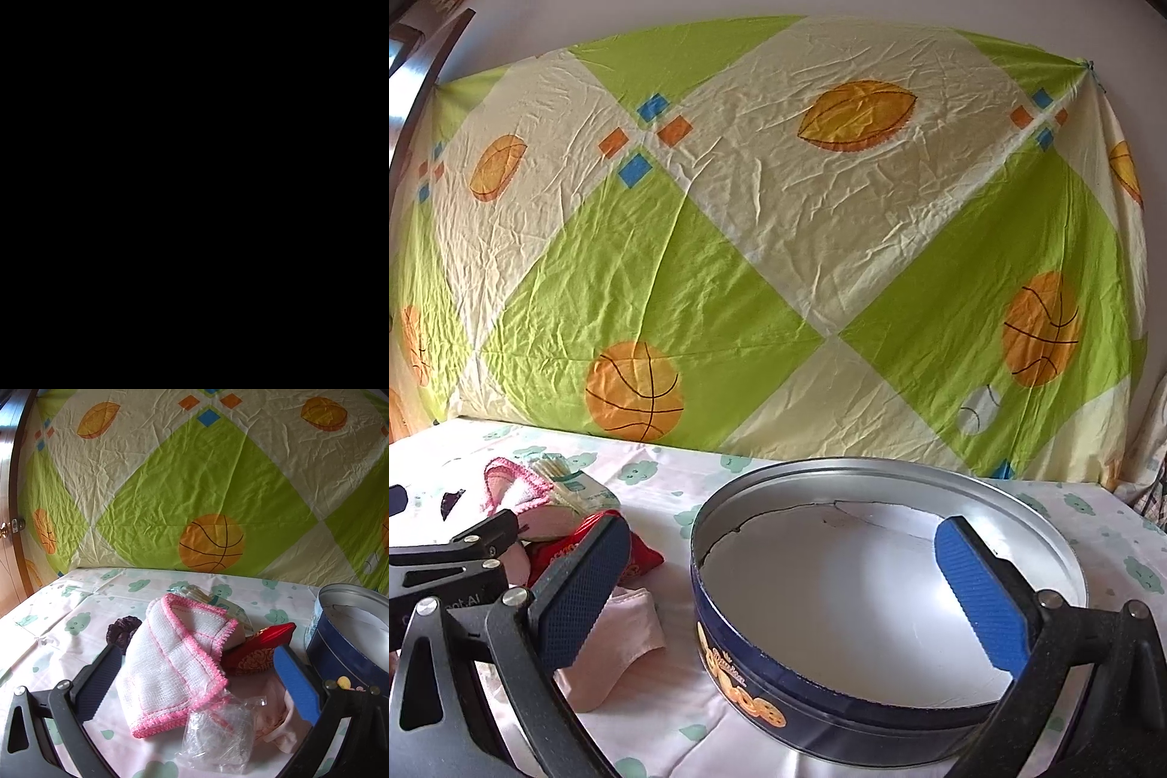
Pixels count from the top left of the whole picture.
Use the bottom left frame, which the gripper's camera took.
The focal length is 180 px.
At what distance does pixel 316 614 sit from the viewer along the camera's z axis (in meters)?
0.21

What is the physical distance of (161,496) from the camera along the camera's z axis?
0.36 m

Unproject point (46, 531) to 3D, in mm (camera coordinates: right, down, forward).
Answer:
(-506, -184, 454)

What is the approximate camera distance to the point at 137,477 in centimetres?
35.1

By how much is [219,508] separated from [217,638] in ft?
0.94

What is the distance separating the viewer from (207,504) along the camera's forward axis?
1.172 ft

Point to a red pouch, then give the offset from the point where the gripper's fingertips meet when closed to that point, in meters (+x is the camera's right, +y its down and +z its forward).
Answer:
(259, 652), offset (0.065, 0.028, 0.041)

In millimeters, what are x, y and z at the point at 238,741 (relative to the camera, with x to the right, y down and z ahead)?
(32, 116, 94)

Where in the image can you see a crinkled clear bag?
[219, 733]

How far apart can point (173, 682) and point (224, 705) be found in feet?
0.16

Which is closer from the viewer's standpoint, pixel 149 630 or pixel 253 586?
pixel 149 630

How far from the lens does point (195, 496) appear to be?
1.160 feet

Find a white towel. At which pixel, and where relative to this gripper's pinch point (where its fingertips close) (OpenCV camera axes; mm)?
(172, 658), offset (-21, 24, 24)

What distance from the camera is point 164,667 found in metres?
0.15

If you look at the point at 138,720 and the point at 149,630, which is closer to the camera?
the point at 138,720

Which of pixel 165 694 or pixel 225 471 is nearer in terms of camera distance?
pixel 165 694

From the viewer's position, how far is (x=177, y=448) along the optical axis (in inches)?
12.20

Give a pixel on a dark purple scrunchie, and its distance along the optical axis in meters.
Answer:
(121, 631), 0.219 meters

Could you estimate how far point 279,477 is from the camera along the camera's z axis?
300 mm

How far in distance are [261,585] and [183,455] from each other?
0.34 m

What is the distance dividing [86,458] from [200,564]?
1.411 feet

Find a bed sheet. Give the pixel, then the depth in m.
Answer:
(52, 605), 0.318 m
